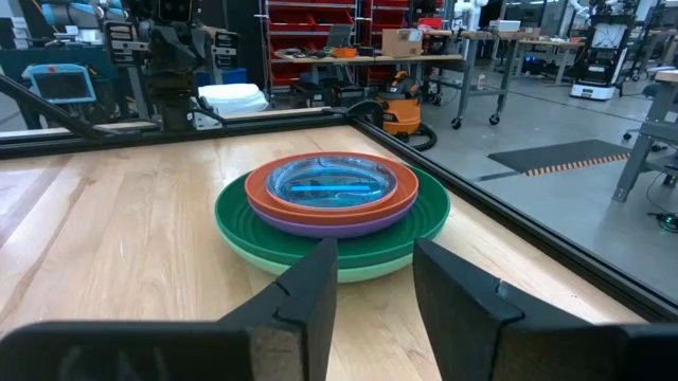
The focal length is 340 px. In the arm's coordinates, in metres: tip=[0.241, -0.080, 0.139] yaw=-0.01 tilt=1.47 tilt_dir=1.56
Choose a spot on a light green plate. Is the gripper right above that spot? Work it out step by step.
Light green plate: at (367, 272)
Where the gripper would land: below the image
Gap right in the image ≈ 0.014 m
Gap up in the image ≈ 0.140 m
Image right, in the arm's axes = (cos(yaw), sin(yaw)) = (cos(-0.01), sin(-0.01)) = (1.000, -0.010)
Image up, in the arm's axes = (-sin(yaw), cos(yaw)) = (0.010, 1.000)
Move = gap right × image right + gap up × image up = 0.014 × (1.000, -0.010) + 0.140 × (0.010, 1.000) = (0.015, 0.140) m
Target = tip + move = (0.241, -0.080) + (0.015, 0.140) = (0.256, 0.060) m
Length of the move = √(0.015² + 0.140²) = 0.141 m
Lined up (within 0.02 m)? 0.141 ≥ 0.02, so no
